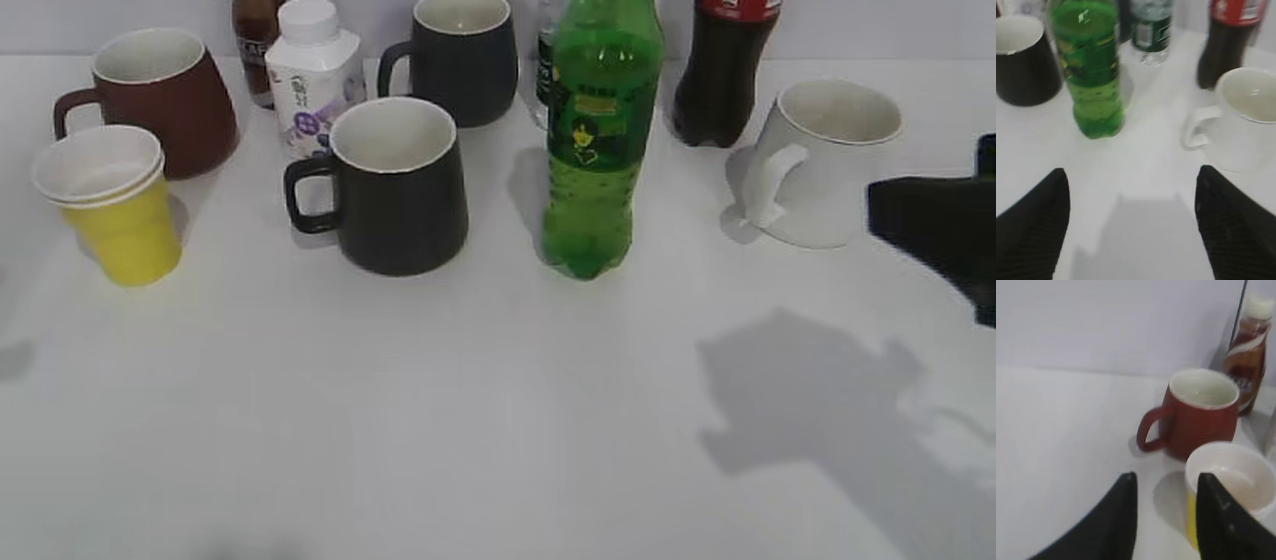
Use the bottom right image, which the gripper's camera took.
From this vantage point, how far off is the surface at [1136, 323]? Answer in centimetres. Roughly is fine. Digits only. 46
How far is the yellow cup near [1233, 480] from where the picture was taken? Answer in centimetres. Roughly is fine. Digits only. 27
In this picture, how far from the camera is the surface at [1265, 326]? Answer in centimetres. Roughly is fine. Digits only. 37
Depth of the surface at [1220, 428] from the viewer? Answer in centimetres. Roughly is fine. Digits only. 32
